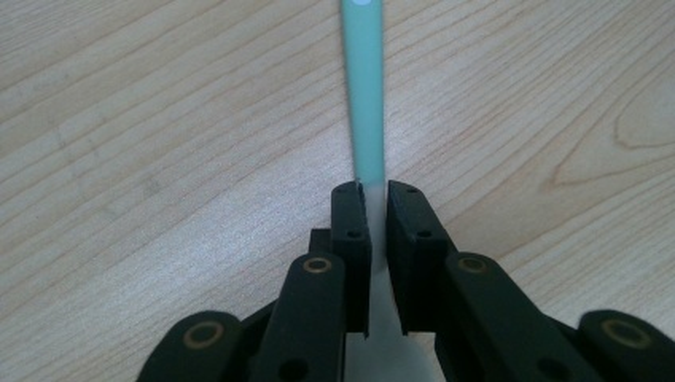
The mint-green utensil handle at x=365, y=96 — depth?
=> 4.0 inches
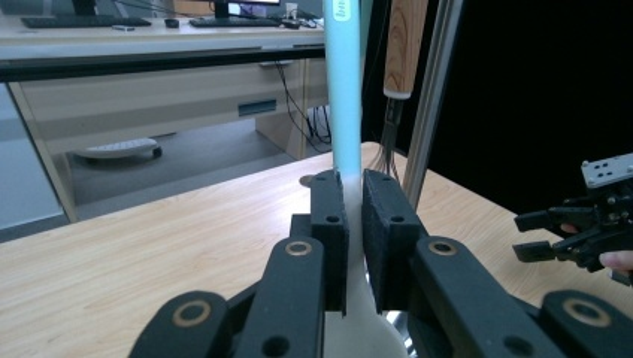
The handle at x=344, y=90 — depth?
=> 3.8 inches
